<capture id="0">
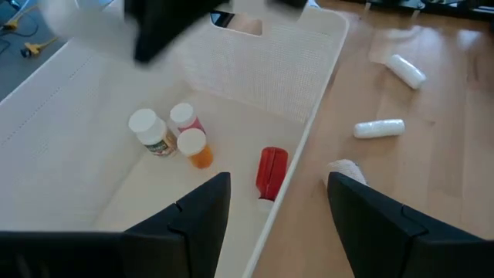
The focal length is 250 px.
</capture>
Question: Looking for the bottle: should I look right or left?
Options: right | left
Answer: left

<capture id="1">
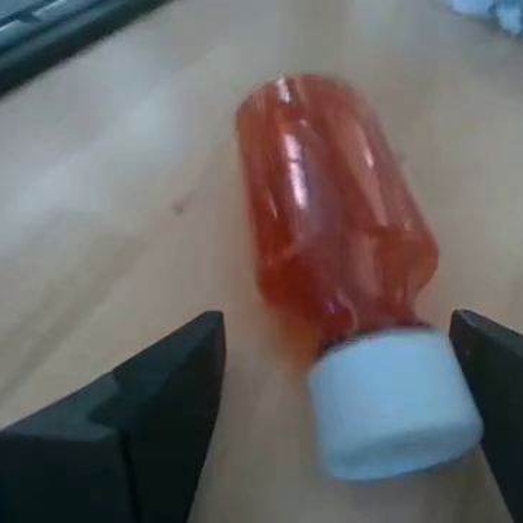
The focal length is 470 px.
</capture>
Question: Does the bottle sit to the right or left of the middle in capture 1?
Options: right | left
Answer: right

